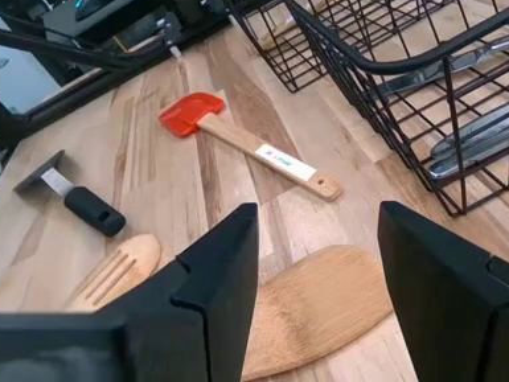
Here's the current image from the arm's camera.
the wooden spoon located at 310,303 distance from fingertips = 0.15 m.
